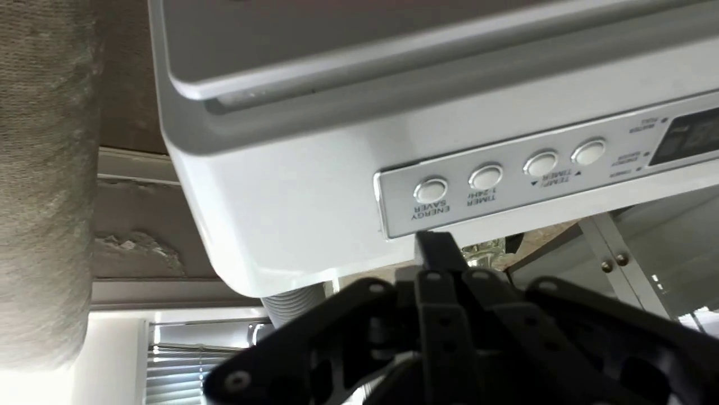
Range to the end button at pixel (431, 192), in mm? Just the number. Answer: 183
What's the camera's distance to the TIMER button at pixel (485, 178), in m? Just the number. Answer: 0.183
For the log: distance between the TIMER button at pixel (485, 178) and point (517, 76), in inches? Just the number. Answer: 1.8
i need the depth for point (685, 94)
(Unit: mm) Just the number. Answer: 172
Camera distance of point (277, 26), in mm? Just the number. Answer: 144
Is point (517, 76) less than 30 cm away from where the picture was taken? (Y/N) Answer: Y
